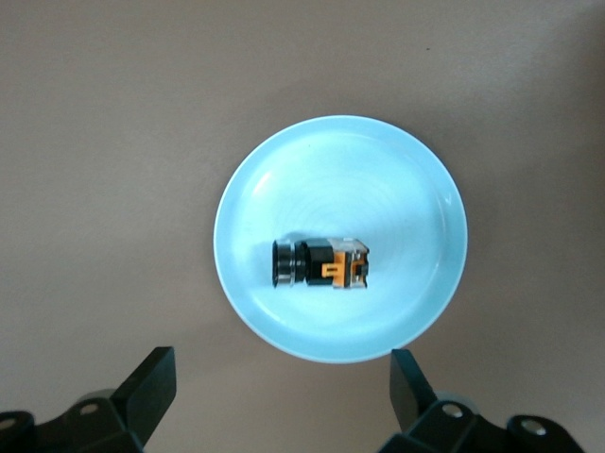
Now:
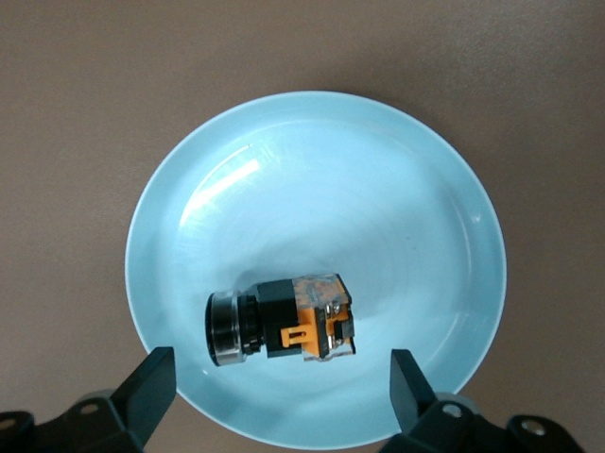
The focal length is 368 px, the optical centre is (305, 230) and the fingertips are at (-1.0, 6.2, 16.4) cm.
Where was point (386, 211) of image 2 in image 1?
[393, 201]
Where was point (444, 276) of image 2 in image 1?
[427, 248]
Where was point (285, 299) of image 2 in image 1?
[326, 246]
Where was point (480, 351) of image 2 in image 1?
[448, 295]
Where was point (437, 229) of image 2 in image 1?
[425, 216]
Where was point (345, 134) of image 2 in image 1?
[373, 146]
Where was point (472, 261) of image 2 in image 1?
[446, 239]
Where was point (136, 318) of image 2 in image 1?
[216, 255]
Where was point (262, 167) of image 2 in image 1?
[315, 162]
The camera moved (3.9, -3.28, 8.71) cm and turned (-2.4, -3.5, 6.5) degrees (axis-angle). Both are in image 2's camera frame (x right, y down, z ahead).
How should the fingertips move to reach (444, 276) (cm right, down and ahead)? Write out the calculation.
Match in image 1: (427, 248)
Lens distortion: small
Corrected for the turn = (427, 248) rotated by (2.4, 3.5, -6.5) degrees = (453, 217)
Disparity in y = 217 - 276 = -59 px
Pixels from centre = 217 - 230 = -13 px
Depth = (focal length * move down - pixels from centre * move ahead) / disparity = (368 * (-3.28) - (-13) * 8.71) / (-59) = (-1207.04 - (-113.23)) / (-59) = -1093.81 / (-59) = 18.5 cm
Right of the camera = (x - centre x) * depth / focal length = (444 - 305) * 18.5 / 368 = 7.0 cm
Down from the camera = (y - centre y) * depth / focal length = (276 - 230) * 18.5 / 368 = 2.3 cm
Offset = (right, down, depth) - fingertips = (7.0, 2.3, 18.5) - (-1.0, 6.2, 16.4) = (8.0, -3.9, 2.1) cm
Between the fingers? no
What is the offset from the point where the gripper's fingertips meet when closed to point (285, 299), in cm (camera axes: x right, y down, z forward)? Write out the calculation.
Match in image 1: (326, 246)
Lens distortion: small
Corrected for the turn = (326, 246) rotated by (2.4, 3.5, -6.5) degrees = (349, 227)
Disparity in y = 227 - 299 = -72 px
Pixels from centre = 227 - 230 = -3 px
Depth = (focal length * move down - pixels from centre * move ahead) / disparity = (368 * (-3.28) - (-3) * 8.71) / (-72) = (-1207.04 - (-26.13)) / (-72) = -1180.91 / (-72) = 16.4 cm
Right of the camera = (x - centre x) * depth / focal length = (285 - 305) * 16.4 / 368 = -0.9 cm
Down from the camera = (y - centre y) * depth / focal length = (299 - 230) * 16.4 / 368 = 3.1 cm
Offset = (right, down, depth) - fingertips = (-0.9, 3.1, 16.4) - (-1.0, 6.2, 16.4) = (0.1, -3.1, 0.0) cm
Between the fingers? no
